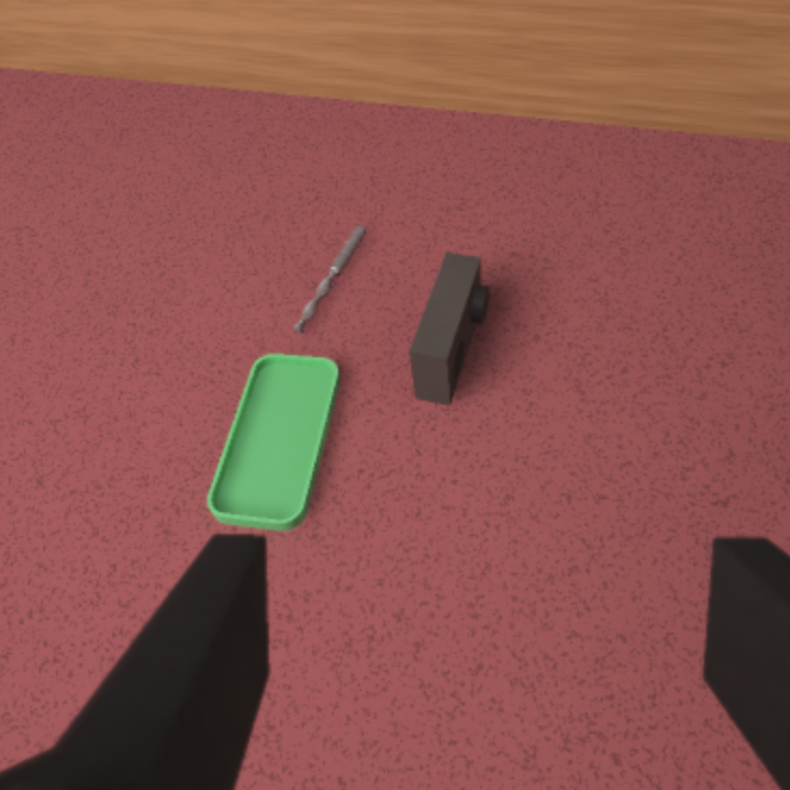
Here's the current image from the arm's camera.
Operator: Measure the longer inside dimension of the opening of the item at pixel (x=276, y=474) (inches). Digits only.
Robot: 4.5
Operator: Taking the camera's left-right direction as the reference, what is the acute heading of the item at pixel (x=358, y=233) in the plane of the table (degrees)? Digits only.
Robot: 67
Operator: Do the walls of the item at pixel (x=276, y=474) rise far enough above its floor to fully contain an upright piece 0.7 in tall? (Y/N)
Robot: N
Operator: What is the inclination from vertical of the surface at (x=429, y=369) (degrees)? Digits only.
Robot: 0
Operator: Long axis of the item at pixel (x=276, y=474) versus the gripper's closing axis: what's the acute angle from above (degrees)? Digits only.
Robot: 81
